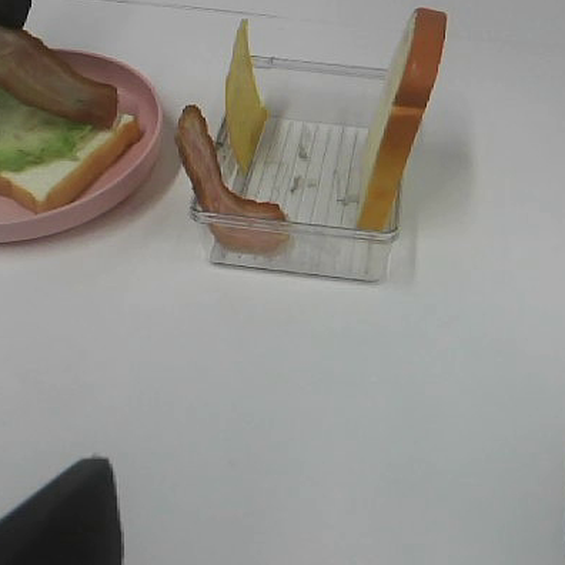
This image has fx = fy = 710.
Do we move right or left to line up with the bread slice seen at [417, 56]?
right
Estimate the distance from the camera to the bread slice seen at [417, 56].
41.7 centimetres
